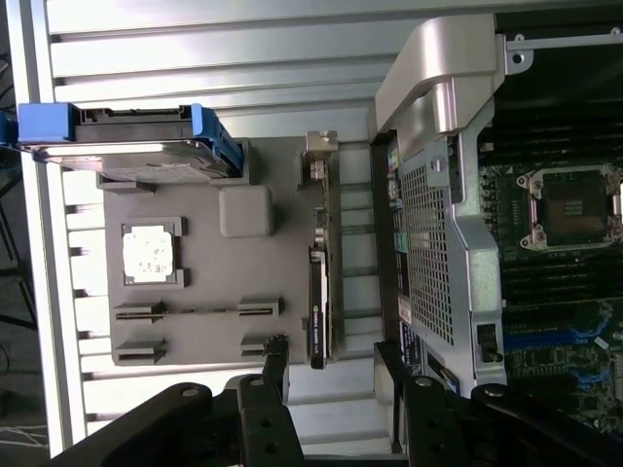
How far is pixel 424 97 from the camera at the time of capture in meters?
0.282

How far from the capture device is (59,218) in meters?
0.359

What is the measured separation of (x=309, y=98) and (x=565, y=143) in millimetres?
237

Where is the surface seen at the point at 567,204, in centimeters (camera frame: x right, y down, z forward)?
(23.2, -3.0, 34.4)

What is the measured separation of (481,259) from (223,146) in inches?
6.55

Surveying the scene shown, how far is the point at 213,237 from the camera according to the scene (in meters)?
0.356

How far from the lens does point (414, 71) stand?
209 millimetres

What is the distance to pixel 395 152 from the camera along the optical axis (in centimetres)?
32.0

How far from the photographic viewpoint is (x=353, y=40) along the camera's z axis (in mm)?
358

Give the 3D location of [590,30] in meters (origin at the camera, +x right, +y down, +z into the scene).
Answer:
(0.143, -0.106, 0.193)

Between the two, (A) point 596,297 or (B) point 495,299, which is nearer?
(B) point 495,299

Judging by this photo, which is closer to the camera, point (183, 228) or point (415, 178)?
point (415, 178)

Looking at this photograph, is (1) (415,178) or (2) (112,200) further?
(2) (112,200)

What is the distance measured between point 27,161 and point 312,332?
12.27 inches

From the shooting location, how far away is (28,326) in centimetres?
117.0

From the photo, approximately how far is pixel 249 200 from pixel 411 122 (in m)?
0.151

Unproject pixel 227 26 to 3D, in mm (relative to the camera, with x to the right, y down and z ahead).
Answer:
(-78, -199, 357)

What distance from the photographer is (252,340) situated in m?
0.352

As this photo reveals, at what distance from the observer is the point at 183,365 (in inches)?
14.35

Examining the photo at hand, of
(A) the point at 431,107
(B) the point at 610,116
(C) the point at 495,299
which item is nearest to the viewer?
(C) the point at 495,299

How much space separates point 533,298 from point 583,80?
18.3 cm

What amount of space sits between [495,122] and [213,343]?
328 mm

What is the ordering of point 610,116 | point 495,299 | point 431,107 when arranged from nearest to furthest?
point 495,299, point 431,107, point 610,116
